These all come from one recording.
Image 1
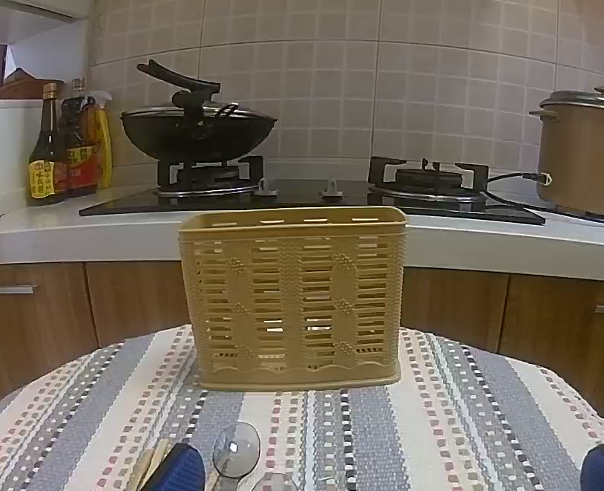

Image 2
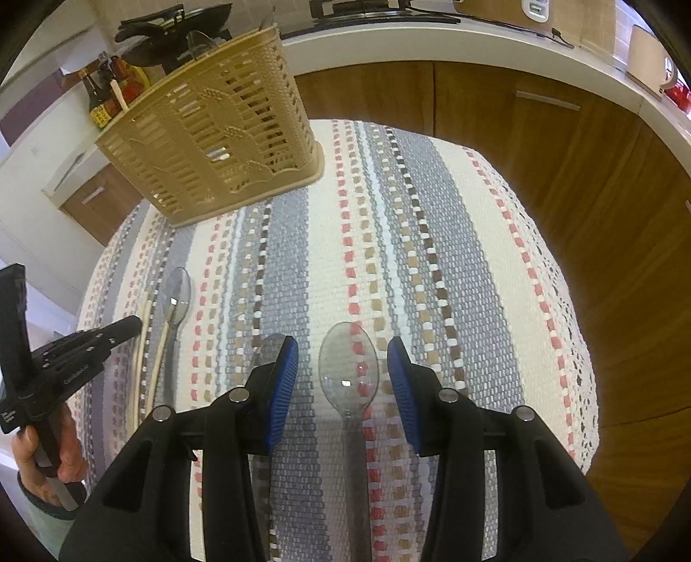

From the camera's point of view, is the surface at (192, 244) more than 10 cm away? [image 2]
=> yes
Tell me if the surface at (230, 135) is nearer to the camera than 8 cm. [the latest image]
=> no
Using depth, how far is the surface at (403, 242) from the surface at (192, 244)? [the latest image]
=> Close to 19.7 cm.
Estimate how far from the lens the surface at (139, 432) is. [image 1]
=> Close to 33.0 cm.
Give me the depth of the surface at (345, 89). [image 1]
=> 106.8 cm or so.
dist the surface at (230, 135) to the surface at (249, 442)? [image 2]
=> About 20.1 cm, straight-line.
